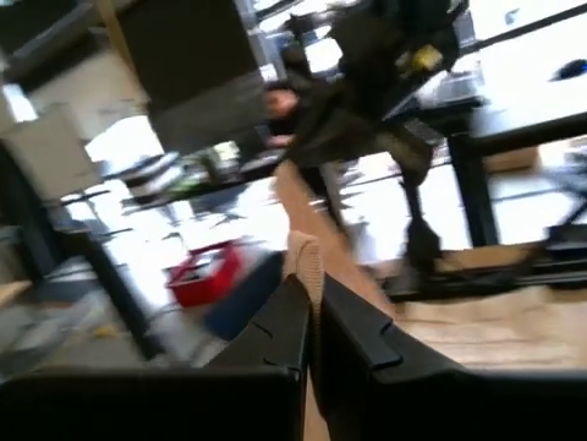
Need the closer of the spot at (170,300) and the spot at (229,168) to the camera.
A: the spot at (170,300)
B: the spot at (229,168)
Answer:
B
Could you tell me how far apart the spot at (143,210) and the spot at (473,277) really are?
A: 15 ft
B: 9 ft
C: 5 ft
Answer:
B
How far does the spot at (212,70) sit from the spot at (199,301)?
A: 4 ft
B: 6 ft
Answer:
B
